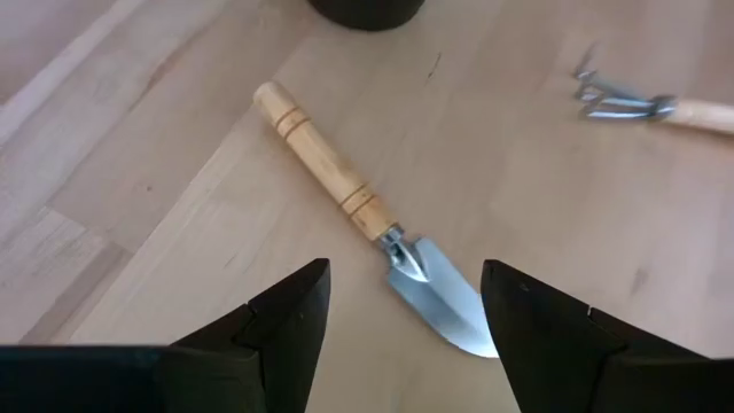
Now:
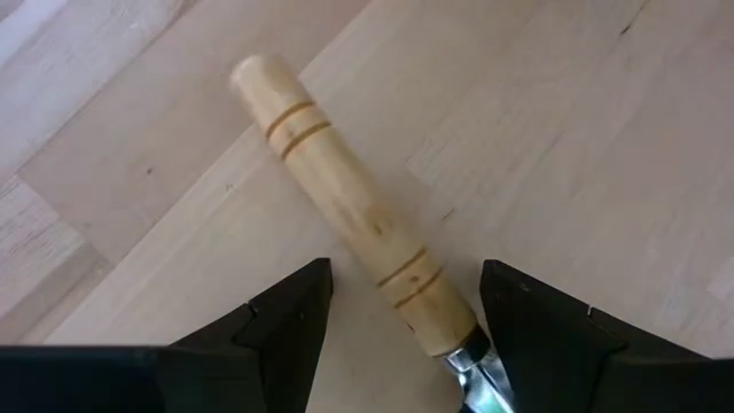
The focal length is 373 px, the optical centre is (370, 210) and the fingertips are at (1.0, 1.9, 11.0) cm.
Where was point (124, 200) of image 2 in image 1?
[133, 209]
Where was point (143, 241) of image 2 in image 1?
[153, 234]
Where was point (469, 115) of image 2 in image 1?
[352, 128]
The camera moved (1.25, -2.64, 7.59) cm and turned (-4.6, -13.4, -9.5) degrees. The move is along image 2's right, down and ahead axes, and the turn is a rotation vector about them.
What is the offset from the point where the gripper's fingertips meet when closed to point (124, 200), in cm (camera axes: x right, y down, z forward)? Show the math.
Same point in image 1: (133, 209)
Lens distortion: small
Without the rotation = (133, 209) rotated by (4.6, 13.4, 9.5) degrees = (245, 152)
Parallax in x = 245 − 124 = 121 px
Pixels from centre = 245 − 370 = -125 px
Depth = (focal length × move right − pixels from centre × move ahead) / parallax = (373 × 1.25 − (-125) × 7.59) / 121 = (466.25 − (-948.75)) / 121 = 1415 / 121 = 11.7 cm
Right of the camera = (x − centre x) × depth / focal length = (124 − 370) × 11.7 / 373 = -7.7 cm
Down from the camera = (y − centre y) × depth / focal length = (200 − 210) × 11.7 / 373 = -0.3 cm
Offset = (right, down, depth) − fingertips = (-7.7, -0.3, 11.7) − (1.0, 1.9, 11.0) = (-8.7, -2.2, 0.7) cm
Between the fingers? no
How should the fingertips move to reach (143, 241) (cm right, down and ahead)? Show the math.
Same point in image 1: (153, 234)
Lens distortion: small
Without the rotation = (153, 234) rotated by (4.6, 13.4, 9.5) degrees = (258, 177)
Parallax in x = 258 − 143 = 115 px
Pixels from centre = 258 − 370 = -112 px
Depth = (focal length × move right − pixels from centre × move ahead) / parallax = (373 × 1.25 − (-112) × 7.59) / 115 = (466.25 − (-850.08)) / 115 = 1316.33 / 115 = 11.4 cm
Right of the camera = (x − centre x) × depth / focal length = (143 − 370) × 11.4 / 373 = -6.9 cm
Down from the camera = (y − centre y) × depth / focal length = (241 − 210) × 11.4 / 373 = 0.9 cm
Offset = (right, down, depth) − fingertips = (-6.9, 0.9, 11.4) − (1.0, 1.9, 11.0) = (-7.9, -1.0, 0.4) cm
Between the fingers? no
